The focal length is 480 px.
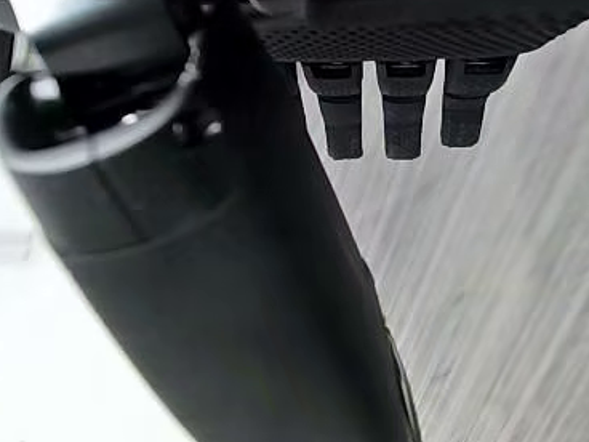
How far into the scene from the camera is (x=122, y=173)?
50mm

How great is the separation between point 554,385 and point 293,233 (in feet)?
2.446

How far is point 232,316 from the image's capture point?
0.058 metres

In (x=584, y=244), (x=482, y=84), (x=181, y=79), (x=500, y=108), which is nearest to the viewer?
(x=181, y=79)

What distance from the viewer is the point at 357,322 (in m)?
0.066

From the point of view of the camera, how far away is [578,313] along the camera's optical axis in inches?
24.91

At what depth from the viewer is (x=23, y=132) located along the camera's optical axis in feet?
0.172

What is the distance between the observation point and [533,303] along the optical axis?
2.273 ft

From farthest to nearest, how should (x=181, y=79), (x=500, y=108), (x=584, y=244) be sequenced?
(x=500, y=108) → (x=584, y=244) → (x=181, y=79)

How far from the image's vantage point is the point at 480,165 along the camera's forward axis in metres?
0.785

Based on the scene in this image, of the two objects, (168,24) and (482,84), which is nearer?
(168,24)

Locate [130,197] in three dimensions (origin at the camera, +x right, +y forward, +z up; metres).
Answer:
(-0.016, 0.051, 0.002)

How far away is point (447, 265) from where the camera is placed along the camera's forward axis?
838mm

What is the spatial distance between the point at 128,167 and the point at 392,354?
0.160 feet

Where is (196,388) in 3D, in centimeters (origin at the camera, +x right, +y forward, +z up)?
(-1.2, 6.4, -2.1)

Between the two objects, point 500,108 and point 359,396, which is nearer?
point 359,396

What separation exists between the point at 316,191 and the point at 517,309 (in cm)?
75.0

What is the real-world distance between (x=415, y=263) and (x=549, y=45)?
447mm

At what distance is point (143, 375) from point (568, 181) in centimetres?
72.1

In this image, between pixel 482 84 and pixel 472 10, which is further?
pixel 482 84

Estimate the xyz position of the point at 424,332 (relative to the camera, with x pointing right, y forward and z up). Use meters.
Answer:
(0.238, 0.877, -0.206)

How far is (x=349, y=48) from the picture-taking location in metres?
0.078

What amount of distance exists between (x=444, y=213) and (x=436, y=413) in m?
0.352
